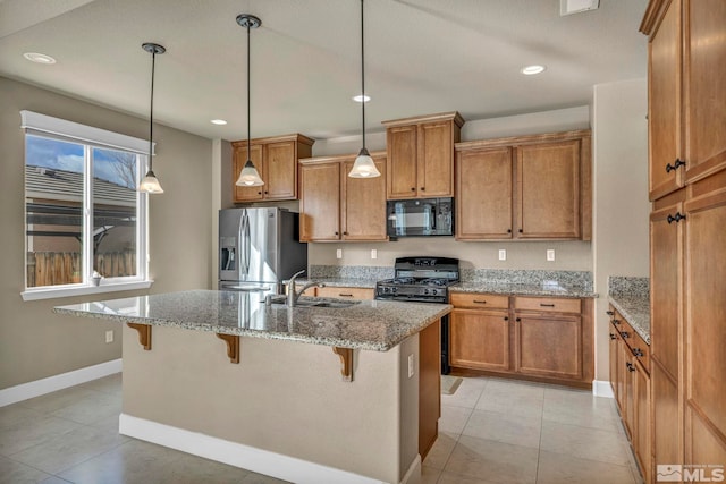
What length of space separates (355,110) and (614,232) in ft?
8.35

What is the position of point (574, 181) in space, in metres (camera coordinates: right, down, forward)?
(1.92, -0.55, 3.81)

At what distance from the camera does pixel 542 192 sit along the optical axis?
3.93 meters

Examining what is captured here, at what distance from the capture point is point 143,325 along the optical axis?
2.64 m

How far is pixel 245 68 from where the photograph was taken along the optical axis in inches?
123

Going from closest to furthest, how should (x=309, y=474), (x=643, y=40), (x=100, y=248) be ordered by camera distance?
(x=309, y=474)
(x=643, y=40)
(x=100, y=248)

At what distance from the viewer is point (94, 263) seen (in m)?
4.02

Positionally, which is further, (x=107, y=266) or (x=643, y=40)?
(x=107, y=266)

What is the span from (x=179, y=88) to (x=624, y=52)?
3.39 m

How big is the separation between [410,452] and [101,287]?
3.33m

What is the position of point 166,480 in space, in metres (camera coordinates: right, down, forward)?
(-1.06, 1.29, 2.27)

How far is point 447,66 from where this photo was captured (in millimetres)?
3090

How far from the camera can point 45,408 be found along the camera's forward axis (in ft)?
10.7

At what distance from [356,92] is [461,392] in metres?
2.75

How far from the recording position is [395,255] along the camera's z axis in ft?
15.9

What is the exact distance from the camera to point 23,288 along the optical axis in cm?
343

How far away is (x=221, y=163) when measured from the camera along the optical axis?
5254 mm

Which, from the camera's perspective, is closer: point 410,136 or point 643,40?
point 643,40

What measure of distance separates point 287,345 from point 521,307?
2.37m

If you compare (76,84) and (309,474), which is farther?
(76,84)

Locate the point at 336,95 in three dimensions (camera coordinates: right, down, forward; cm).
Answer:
(-24, -129, 370)

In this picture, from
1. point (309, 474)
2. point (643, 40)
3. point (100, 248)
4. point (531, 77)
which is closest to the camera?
point (309, 474)

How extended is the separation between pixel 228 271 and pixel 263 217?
78 cm
